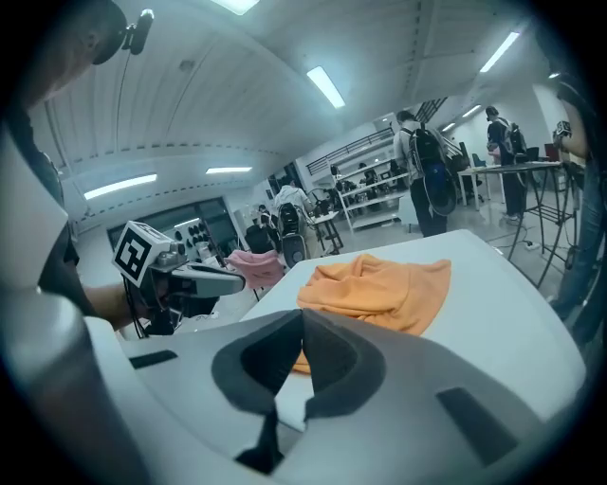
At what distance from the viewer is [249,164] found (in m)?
3.600

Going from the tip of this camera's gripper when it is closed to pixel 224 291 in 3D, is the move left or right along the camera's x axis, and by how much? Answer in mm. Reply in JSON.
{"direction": "left", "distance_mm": 103}

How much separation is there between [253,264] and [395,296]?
5.962 feet

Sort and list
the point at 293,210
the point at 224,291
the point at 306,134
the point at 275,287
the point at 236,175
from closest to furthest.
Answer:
1. the point at 224,291
2. the point at 275,287
3. the point at 293,210
4. the point at 306,134
5. the point at 236,175

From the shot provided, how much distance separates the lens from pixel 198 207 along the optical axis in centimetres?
382.5

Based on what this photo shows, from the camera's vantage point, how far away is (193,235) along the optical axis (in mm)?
3559

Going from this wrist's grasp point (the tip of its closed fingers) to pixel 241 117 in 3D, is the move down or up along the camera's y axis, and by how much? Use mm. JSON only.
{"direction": "up", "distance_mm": 2046}

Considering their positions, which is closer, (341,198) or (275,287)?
(275,287)

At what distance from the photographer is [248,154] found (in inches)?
118.81

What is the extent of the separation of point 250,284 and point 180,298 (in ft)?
6.207

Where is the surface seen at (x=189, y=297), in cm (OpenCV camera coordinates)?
(-16.8, 8.6, 17.1)

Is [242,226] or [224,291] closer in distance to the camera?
[224,291]

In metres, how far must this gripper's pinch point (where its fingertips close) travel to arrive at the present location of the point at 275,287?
0.539

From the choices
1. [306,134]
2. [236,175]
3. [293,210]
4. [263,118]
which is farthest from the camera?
[236,175]

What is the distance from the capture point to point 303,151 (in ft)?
13.447

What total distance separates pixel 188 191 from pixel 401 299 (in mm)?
4835

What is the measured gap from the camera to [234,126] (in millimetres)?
1935

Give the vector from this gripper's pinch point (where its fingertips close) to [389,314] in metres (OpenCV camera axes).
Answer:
(0.164, 0.081, 0.113)

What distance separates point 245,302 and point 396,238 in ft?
9.366

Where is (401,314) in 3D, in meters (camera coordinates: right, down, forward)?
(0.176, 0.133, 0.208)

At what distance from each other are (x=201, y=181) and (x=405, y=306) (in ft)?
14.850

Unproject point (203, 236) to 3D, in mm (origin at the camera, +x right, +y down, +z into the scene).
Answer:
(-2974, -116, 3796)

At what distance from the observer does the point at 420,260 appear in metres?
0.372

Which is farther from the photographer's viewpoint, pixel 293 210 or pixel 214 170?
pixel 214 170

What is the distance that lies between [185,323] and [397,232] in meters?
4.494

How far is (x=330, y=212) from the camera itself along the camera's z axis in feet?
9.148

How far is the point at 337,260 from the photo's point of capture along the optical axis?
637 millimetres
